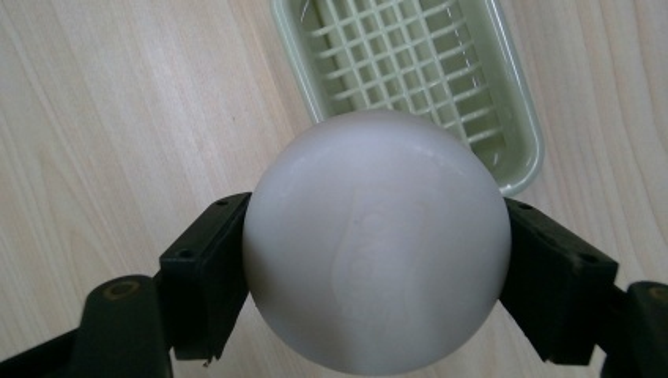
Along the camera's viewing axis, the pale green slatted soap dish at pixel (413, 57) is 0.154 m out.
The round white soap bar at pixel (377, 229) has a width of 0.060 m.
